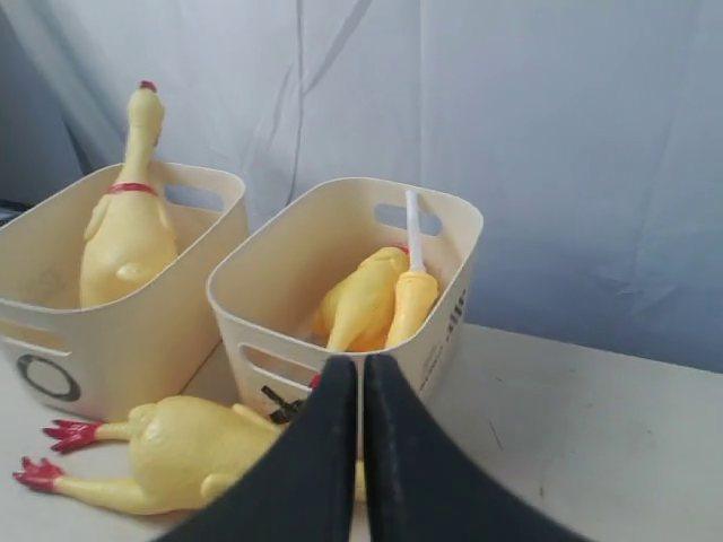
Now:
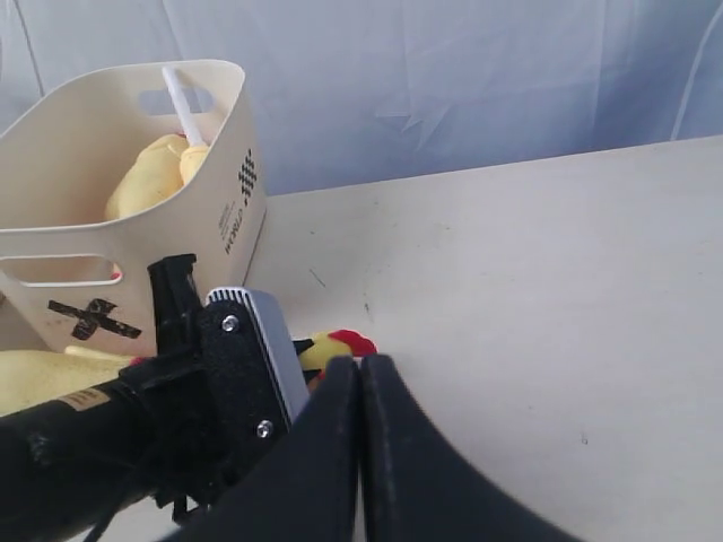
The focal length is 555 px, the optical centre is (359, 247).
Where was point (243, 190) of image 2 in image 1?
[449, 327]
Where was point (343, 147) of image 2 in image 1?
[546, 290]
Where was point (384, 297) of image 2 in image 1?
[562, 489]
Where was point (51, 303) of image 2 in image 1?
[265, 387]
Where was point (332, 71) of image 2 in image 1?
[559, 221]
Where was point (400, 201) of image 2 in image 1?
[599, 379]
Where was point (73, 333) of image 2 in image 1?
[271, 415]
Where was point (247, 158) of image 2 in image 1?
[461, 298]
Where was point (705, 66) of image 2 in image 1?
out of view
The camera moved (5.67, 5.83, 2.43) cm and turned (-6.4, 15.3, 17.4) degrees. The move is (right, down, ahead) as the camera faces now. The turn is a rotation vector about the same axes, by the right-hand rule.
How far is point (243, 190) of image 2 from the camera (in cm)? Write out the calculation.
In image 1: (449, 327)
Lens distortion: small
Without the rotation = (449, 327) rotated by (6.4, -15.3, -17.4) degrees = (312, 257)
Disparity in x = 312 - 243 = 69 px
Pixels from centre = 312 - 359 = -47 px
Depth = (focal length * move right - pixels from centre * move ahead) / disparity = (555 * 5.67 - (-47) * 2.43) / 69 = (3146.85 - (-114.21)) / 69 = 3261.06 / 69 = 47.3 cm
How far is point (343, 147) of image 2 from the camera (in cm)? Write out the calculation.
In image 1: (546, 290)
Lens distortion: small
Without the rotation = (546, 290) rotated by (6.4, -15.3, -17.4) degrees = (388, 195)
Disparity in y = 195 - 147 = 48 px
Pixels from centre = 195 - 247 = -52 px
Depth = (focal length * move down - pixels from centre * move ahead) / disparity = (555 * 5.83 - (-52) * 2.43) / 48 = (3235.65 - (-126.36)) / 48 = 3362.01 / 48 = 70.0 cm
